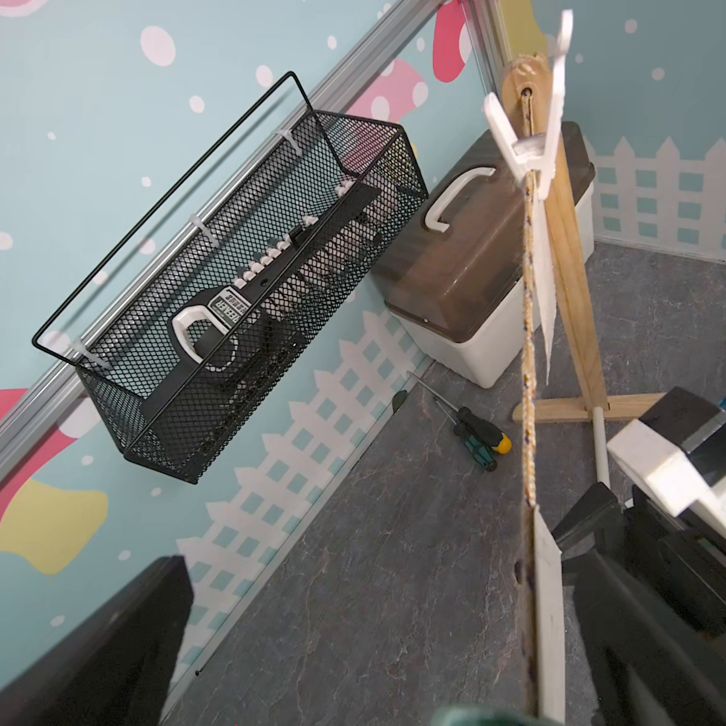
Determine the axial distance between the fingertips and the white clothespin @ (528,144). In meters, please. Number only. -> 0.148
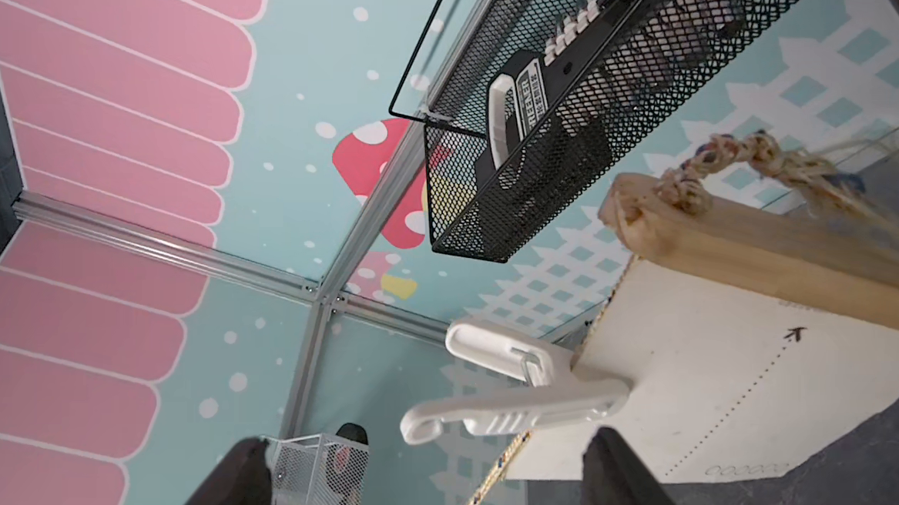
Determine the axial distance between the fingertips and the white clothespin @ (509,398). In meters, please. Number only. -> 0.040
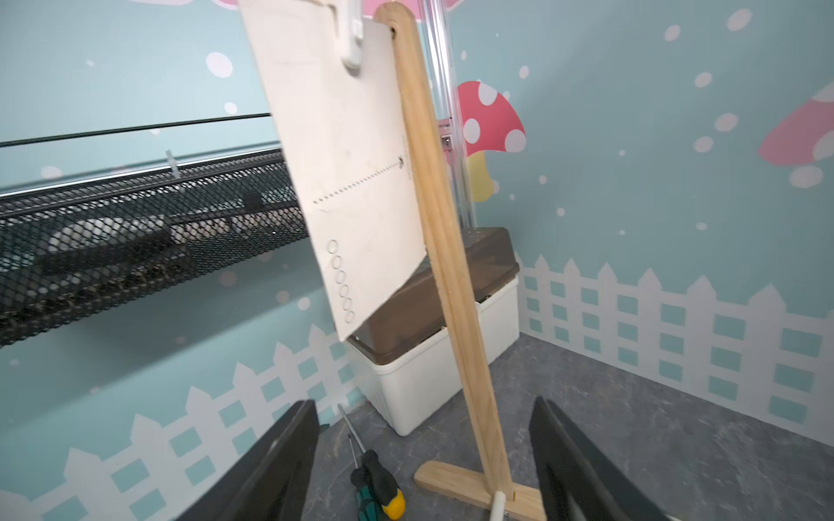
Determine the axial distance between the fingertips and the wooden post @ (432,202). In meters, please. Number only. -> 0.147
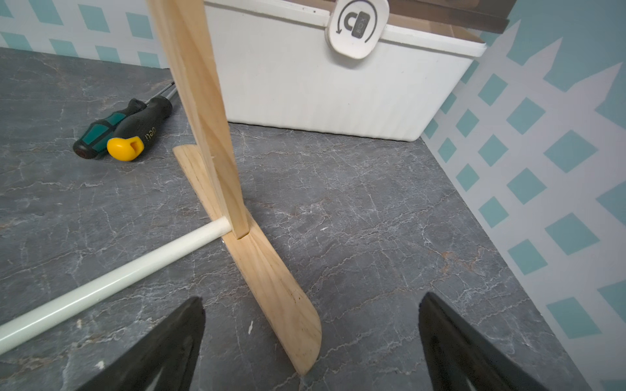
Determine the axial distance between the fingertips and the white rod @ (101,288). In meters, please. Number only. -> 0.035
